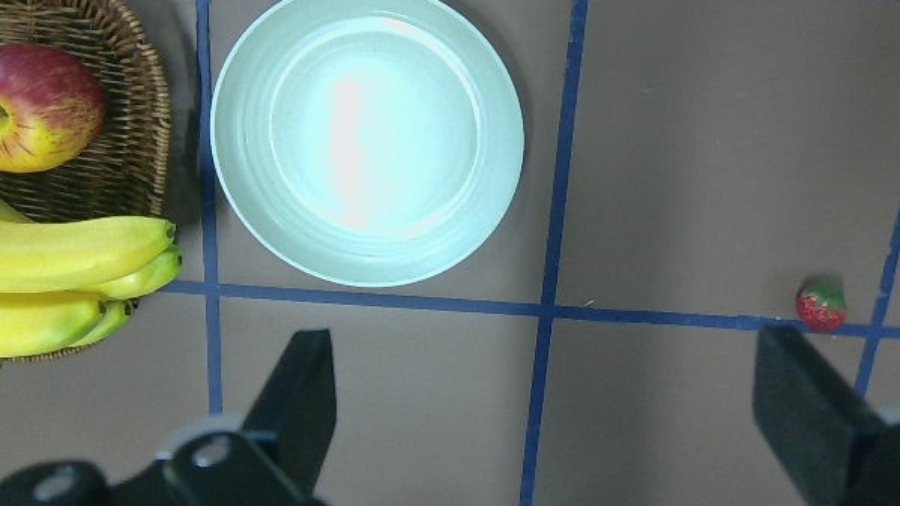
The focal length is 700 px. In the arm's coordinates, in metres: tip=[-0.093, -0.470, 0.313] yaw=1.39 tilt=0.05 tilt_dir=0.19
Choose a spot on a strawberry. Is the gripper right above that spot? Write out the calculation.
Strawberry: pixel (819, 302)
Where the gripper would land: (512, 116)
Gap right in the image ~ 0.206 m
Gap up in the image ~ -0.131 m
Image right, in the arm's axes = (cos(yaw), sin(yaw)) = (cos(1.39), sin(1.39)) = (0.180, 0.984)
Image up, in the arm's axes = (-sin(yaw), cos(yaw)) = (-0.984, 0.180)
Move = gap right * image right + gap up * image up = 0.206 * (0.180, 0.984) + (-0.131) * (-0.984, 0.180) = (0.166, 0.179) m
New position = tip + move = (-0.093, -0.470) + (0.166, 0.179) = (0.073, -0.291) m
Length of the move = sqrt(0.166**2 + 0.179**2) = 0.244 m
Lined up (within 0.02 m)? 0.244 >= 0.02, so no
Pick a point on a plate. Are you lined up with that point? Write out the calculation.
Plate: pixel (368, 132)
Where the gripper would land: (512, 116)
Gap right in the image ~ -0.094 m
Gap up in the image ~ -0.012 m
Image right, in the arm's axes = (cos(yaw), sin(yaw)) = (cos(1.39), sin(1.39)) = (0.180, 0.984)
Image up, in the arm's axes = (-sin(yaw), cos(yaw)) = (-0.984, 0.180)
Move = gap right * image right + gap up * image up = -0.094 * (0.180, 0.984) + (-0.012) * (-0.984, 0.180) = (-0.005, -0.095) m
New position = tip + move = (-0.093, -0.470) + (-0.005, -0.095) = (-0.098, -0.565) m
Length of the move = sqrt((-0.005)**2 + (-0.095)**2) = 0.095 m
Lined up (within 0.02 m)? 0.095 >= 0.02, so no
